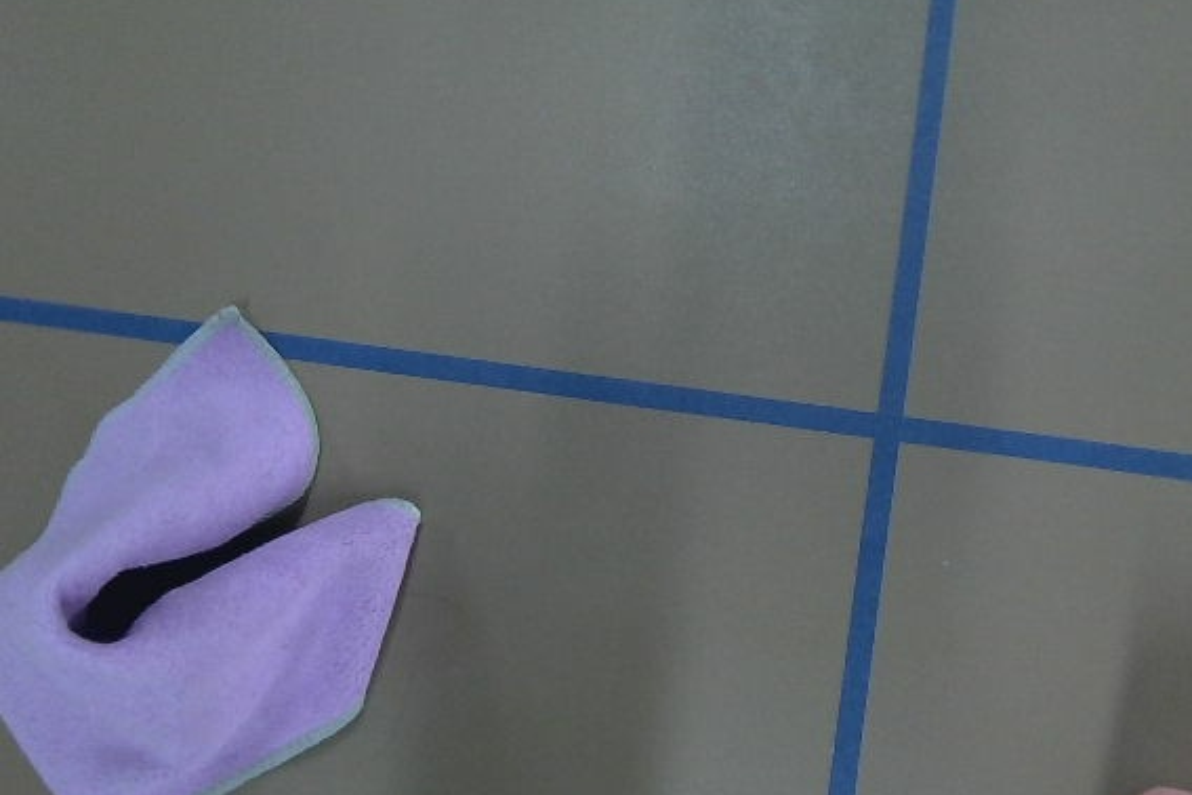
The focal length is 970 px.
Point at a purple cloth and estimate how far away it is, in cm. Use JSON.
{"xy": [244, 665], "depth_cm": 33.3}
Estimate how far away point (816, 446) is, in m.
0.37
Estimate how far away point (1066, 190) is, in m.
0.38
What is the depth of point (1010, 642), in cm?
36.3
